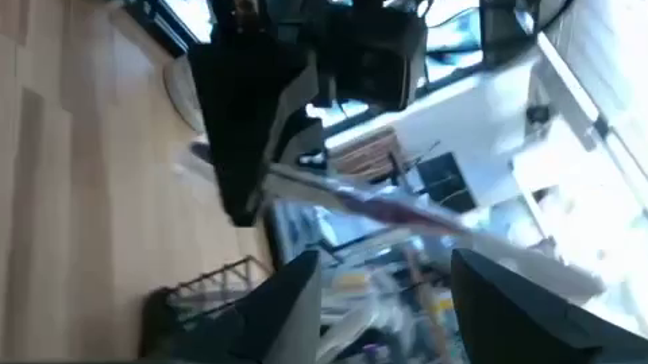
From the camera, how far is point [409, 150] (m)? A rough figure will do.
5.0 m
Point [317, 188] and point [170, 70]: which is further from the camera?
point [170, 70]
camera distance: point [647, 127] less than the wrapped toothbrush at [370, 204]?
no
From point [290, 308], how far is the wrapped toothbrush at [370, 204] (m)? A rough figure will do.
0.1 m
Find the depth of point [589, 213]. Use m. A rough figure will do.
3.9 m
Depth of point [415, 148] from the viewer (m)? A rough figure will do.
4.9 m
Compute the norm of the vector from point [647, 127] to point [415, 148]. Use m. A rough figure will do.
2.2 m
What's the as-the-crow-flies distance from point [589, 213] to point [317, 188] (m)? A rough figure will do.
4.5 m
